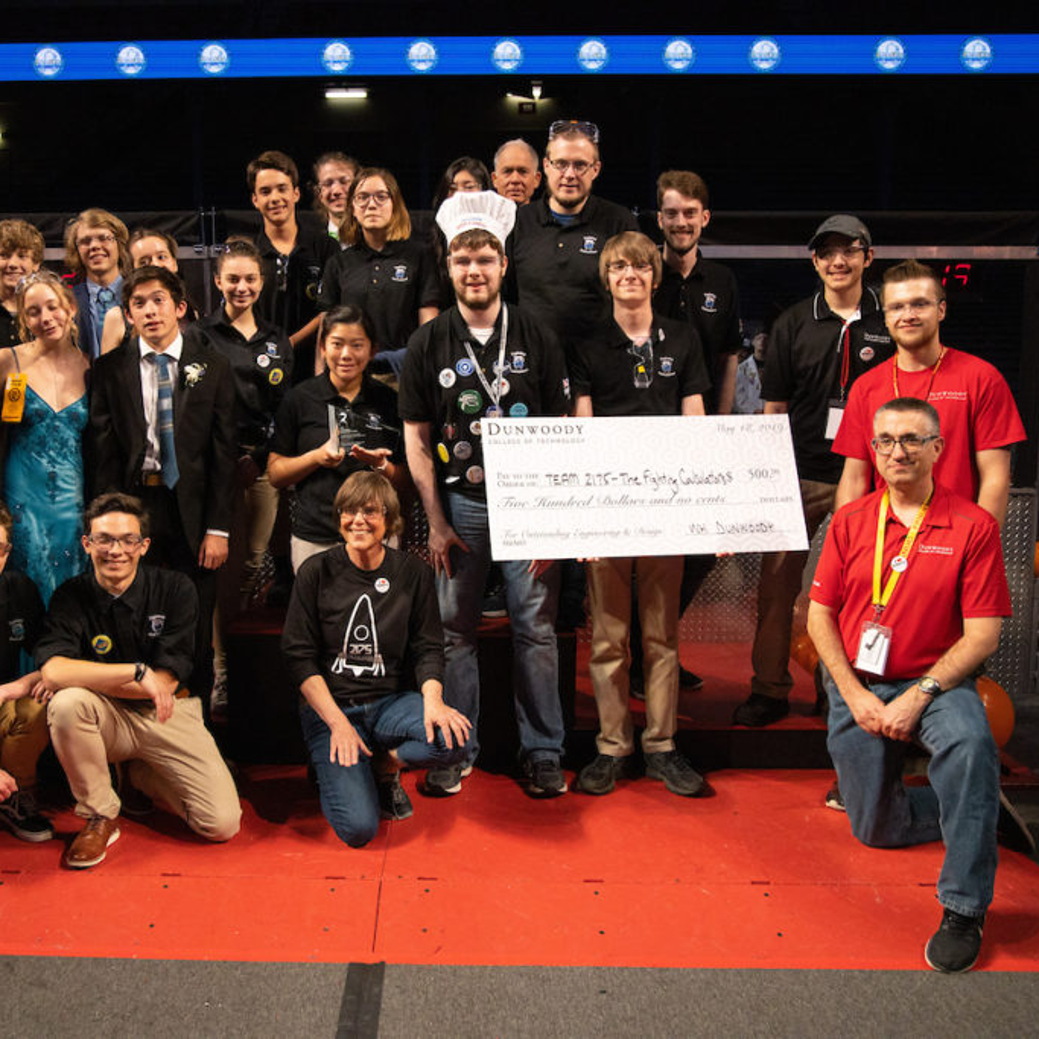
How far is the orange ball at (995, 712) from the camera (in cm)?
448.8
